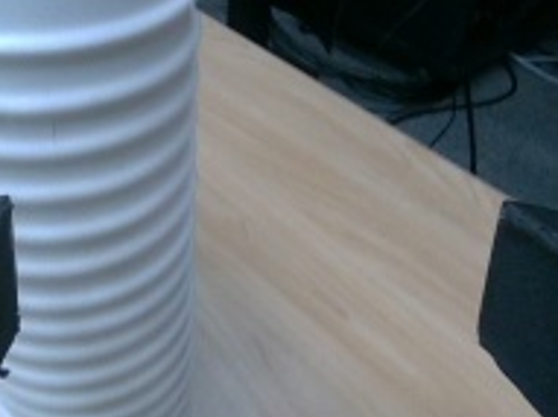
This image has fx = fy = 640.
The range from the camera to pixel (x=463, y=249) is 473 millimetres.
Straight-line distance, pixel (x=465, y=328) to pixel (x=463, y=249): 73 millimetres.
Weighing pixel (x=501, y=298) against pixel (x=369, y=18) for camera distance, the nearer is pixel (x=501, y=298).
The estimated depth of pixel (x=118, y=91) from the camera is 144 millimetres.
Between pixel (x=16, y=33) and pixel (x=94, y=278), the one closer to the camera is pixel (x=16, y=33).
